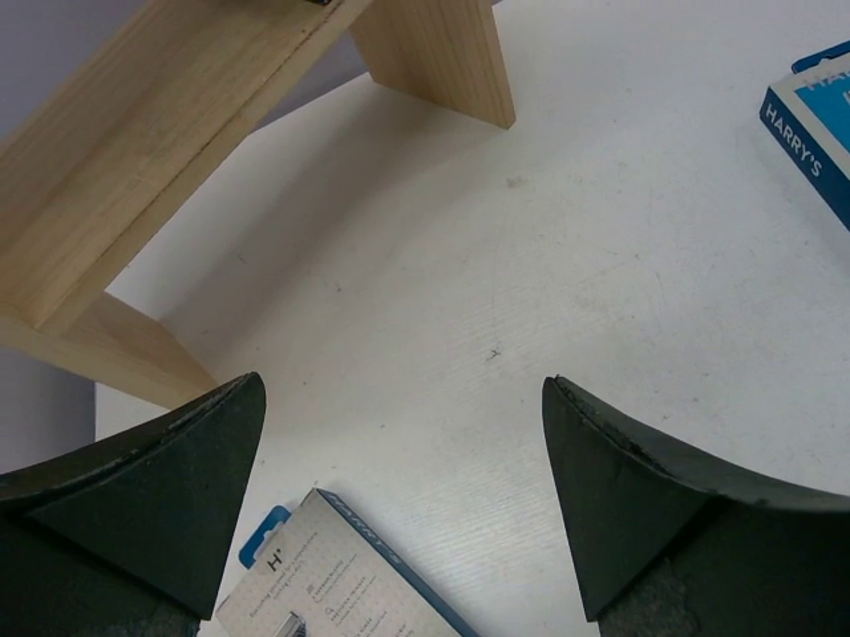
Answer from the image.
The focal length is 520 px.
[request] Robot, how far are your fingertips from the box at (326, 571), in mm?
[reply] 260
